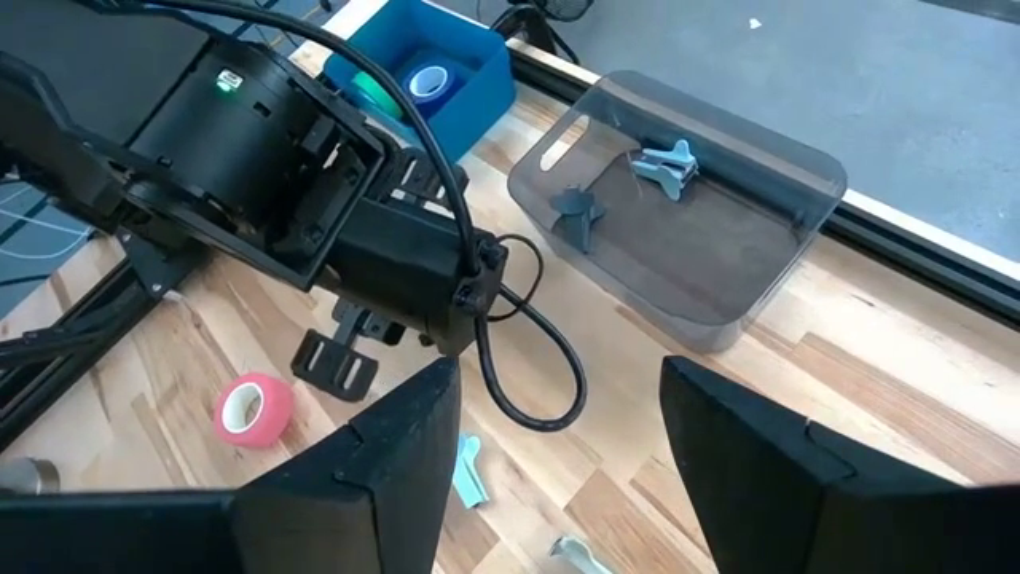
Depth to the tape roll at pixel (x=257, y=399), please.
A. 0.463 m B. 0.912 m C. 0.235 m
A. 0.463 m
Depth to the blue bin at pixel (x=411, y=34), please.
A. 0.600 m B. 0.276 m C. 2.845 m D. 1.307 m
A. 0.600 m
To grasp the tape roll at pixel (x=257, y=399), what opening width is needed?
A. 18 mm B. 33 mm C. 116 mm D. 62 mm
D. 62 mm
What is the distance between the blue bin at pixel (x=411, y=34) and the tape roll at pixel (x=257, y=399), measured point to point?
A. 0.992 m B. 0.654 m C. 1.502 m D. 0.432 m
D. 0.432 m
